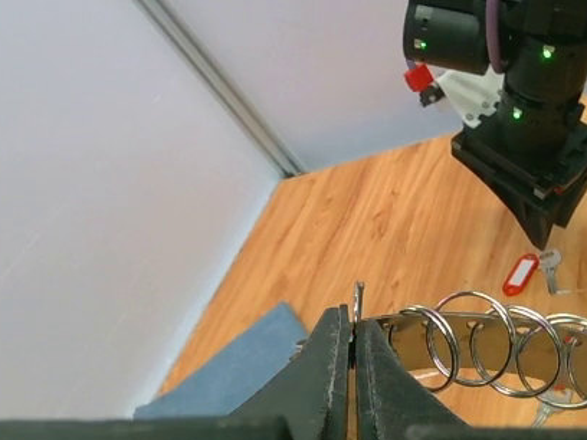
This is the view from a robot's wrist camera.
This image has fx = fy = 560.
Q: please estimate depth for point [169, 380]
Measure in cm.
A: Point [169, 380] appears at a camera distance of 77 cm.
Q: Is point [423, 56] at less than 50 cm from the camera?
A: Yes.
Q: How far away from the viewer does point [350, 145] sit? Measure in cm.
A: Point [350, 145] is at a depth of 94 cm.
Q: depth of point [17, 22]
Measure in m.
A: In this image, the depth of point [17, 22] is roughly 0.75 m.
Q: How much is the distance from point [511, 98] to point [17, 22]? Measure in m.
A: The Euclidean distance from point [511, 98] to point [17, 22] measures 0.63 m.
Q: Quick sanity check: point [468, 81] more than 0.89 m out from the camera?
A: No.
